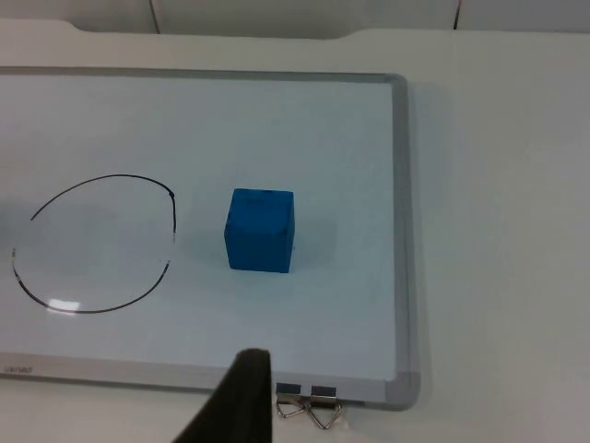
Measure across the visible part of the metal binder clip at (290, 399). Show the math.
Physical size ≈ 2.2 cm
Opposite edges: (290, 384), (290, 416)
Apparent size = 416 - 384 = 32 px
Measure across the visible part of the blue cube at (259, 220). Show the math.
Physical size ≈ 6.6 cm
Opposite edges: (256, 270), (262, 190)
Apparent size = √((262 - 256)² + (270 - 190)²) = 80 px
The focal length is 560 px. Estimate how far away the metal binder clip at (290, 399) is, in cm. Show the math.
Depth = focal length · physical size / apparent size = 560 · 2.2 / 32 = 38.5 cm
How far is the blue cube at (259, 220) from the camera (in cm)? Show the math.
Depth = focal length · physical size / apparent size = 560 · 6.6 / 80 = 46.2 cm
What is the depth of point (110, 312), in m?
0.455
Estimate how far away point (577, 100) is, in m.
0.607
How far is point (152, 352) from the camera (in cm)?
43.0
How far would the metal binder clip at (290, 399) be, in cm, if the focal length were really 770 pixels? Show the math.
Depth = focal length · physical size / apparent size = 770 · 2.2 / 32 = 52.9 cm
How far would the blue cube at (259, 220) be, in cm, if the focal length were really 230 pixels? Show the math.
Depth = focal length · physical size / apparent size = 230 · 6.6 / 80 = 19.0 cm
